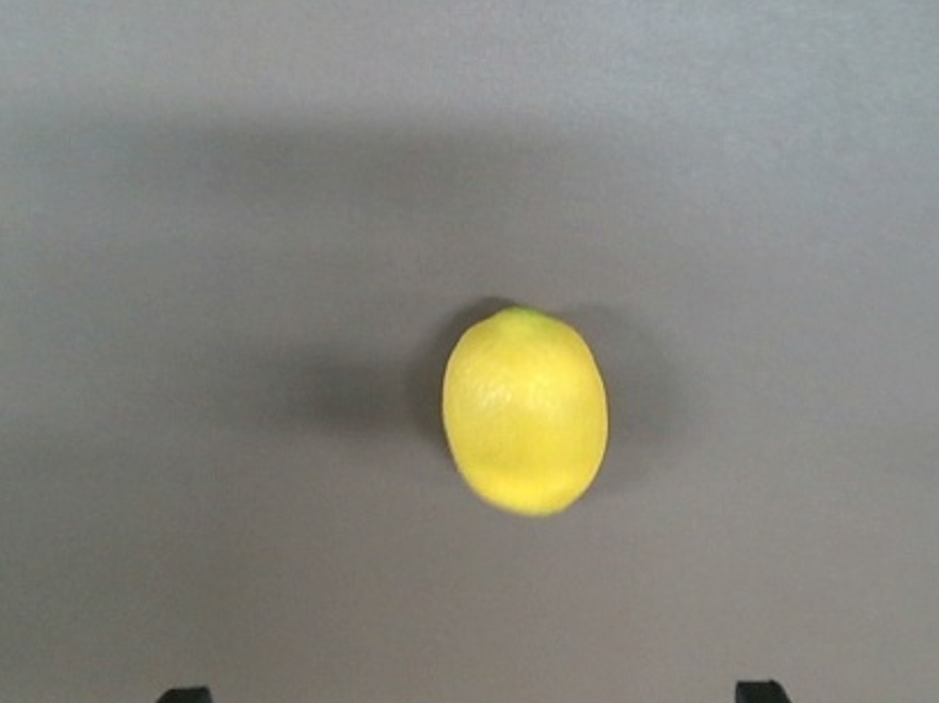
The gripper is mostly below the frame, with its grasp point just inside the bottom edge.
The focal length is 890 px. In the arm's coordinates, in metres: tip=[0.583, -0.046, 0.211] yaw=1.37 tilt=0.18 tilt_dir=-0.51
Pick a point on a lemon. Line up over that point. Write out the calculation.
Lemon: pixel (522, 380)
Going straight down, the gripper lands at: (524, 415)
Gap right in the image ≈ -0.001 m
Gap up in the image ≈ 0.012 m
Image right, in the arm's axes = (cos(yaw), sin(yaw)) = (cos(1.37), sin(1.37)) = (0.199, 0.980)
Image up, in the arm's axes = (-sin(yaw), cos(yaw)) = (-0.980, 0.199)
Move = gap right × image right + gap up × image up = -0.001 × (0.199, 0.980) + 0.012 × (-0.980, 0.199) = (-0.012, 0.001) m
Target = tip + move = (0.583, -0.046) + (-0.012, 0.001) = (0.571, -0.045) m
Length of the move = √((-0.012)² + 0.001²) = 0.012 m
Lined up already (within 0.02 m)? 0.012 < 0.02, so yes
